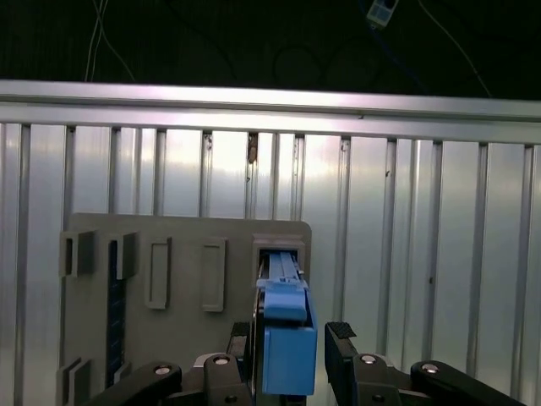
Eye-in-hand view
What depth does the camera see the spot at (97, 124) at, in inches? Around 12 inches.
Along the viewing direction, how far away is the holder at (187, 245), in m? Around 0.28 meters.
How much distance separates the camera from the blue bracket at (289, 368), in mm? Around 131 millimeters.
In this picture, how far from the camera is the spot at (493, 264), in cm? Around 29 centimeters.
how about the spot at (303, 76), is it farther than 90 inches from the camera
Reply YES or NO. NO.
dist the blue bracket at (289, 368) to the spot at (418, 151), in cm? Around 23 centimeters.
